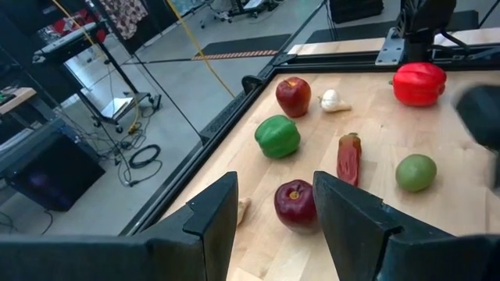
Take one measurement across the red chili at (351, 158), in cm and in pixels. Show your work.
True size: about 3.6 cm
Opposite edges: (338, 157), (360, 160)
Apparent size = sqrt((360 - 338)^2 + (160 - 157)^2) = 22 px
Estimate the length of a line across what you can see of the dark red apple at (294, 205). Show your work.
True size: about 7.4 cm
Opposite edges: (290, 181), (300, 233)
Apparent size = sqrt((300 - 290)^2 + (233 - 181)^2) = 53 px
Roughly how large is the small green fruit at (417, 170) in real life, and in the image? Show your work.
True size: about 5.8 cm
Opposite edges: (401, 187), (430, 158)
Apparent size = sqrt((430 - 401)^2 + (187 - 158)^2) = 41 px
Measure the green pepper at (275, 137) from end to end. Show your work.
True size: about 8.0 cm
Opposite edges: (259, 146), (296, 127)
Apparent size = sqrt((296 - 259)^2 + (146 - 127)^2) = 42 px
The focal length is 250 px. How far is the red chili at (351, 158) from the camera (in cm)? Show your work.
Depth = focal length * true size / apparent size = 250 * 3.6 / 22 = 40.9 cm
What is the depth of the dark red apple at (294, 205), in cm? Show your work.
Depth = focal length * true size / apparent size = 250 * 7.4 / 53 = 34.9 cm
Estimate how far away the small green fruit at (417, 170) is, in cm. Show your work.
Depth = focal length * true size / apparent size = 250 * 5.8 / 41 = 35.4 cm
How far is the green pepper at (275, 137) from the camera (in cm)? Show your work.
Depth = focal length * true size / apparent size = 250 * 8.0 / 42 = 47.6 cm
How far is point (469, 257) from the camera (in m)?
0.04
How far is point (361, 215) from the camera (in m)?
0.07
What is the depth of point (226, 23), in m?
4.54
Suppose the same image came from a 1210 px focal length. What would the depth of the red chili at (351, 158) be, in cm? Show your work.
Depth = focal length * true size / apparent size = 1210 * 3.6 / 22 = 198.0 cm
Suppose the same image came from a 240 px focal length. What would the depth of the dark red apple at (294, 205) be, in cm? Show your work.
Depth = focal length * true size / apparent size = 240 * 7.4 / 53 = 33.5 cm
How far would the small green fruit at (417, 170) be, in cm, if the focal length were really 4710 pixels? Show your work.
Depth = focal length * true size / apparent size = 4710 * 5.8 / 41 = 666.3 cm
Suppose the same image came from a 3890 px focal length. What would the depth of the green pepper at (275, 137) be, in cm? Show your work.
Depth = focal length * true size / apparent size = 3890 * 8.0 / 42 = 741.0 cm
